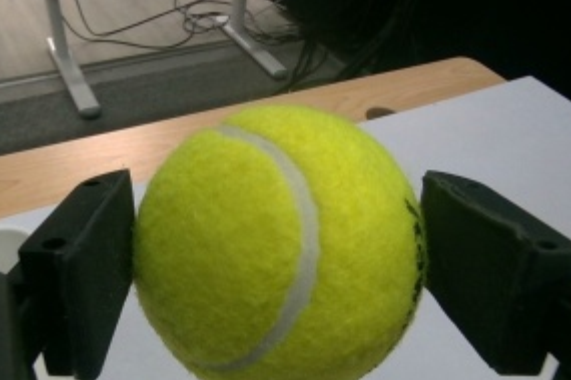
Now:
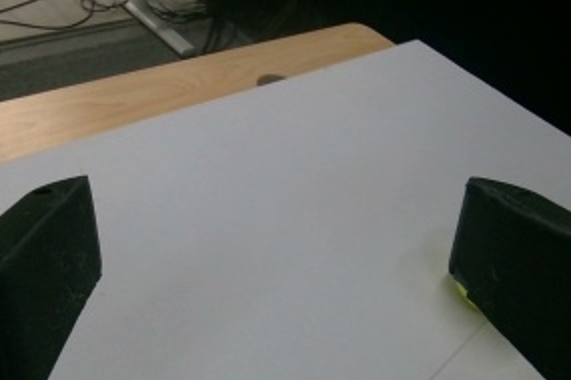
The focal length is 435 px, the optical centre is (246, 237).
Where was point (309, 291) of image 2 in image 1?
[419, 321]
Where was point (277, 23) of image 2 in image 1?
[371, 47]
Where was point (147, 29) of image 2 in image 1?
[242, 50]
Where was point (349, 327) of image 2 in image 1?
[458, 360]
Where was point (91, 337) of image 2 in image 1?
hidden
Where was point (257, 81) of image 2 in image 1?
[366, 114]
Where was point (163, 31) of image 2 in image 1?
[257, 52]
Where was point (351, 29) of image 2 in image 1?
[459, 63]
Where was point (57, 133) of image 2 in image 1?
hidden
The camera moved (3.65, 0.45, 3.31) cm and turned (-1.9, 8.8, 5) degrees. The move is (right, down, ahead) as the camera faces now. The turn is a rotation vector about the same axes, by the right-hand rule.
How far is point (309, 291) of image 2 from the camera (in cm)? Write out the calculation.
Match in image 1: (419, 321)
Lens distortion: small
Without the rotation = (419, 321) rotated by (1.9, -8.8, -5) degrees = (351, 291)
Disparity in x = 351 - 309 = 42 px
Pixels from centre = 351 - 246 = 105 px
Depth = (focal length × move right - pixels from centre × move ahead) / disparity = (435 × 3.65 - 105 × 3.31) / 42 = (1587.75 - 347.55) / 42 = 1240.2 / 42 = 29.5 cm
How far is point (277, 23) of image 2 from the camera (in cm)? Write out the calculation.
Match in image 1: (371, 47)
Lens distortion: small
Without the rotation = (371, 47) rotated by (1.9, -8.8, -5) degrees = (285, 28)
Disparity in x = 285 - 277 = 8 px, too small to triangulate
Depth ≈ 159.4 cm
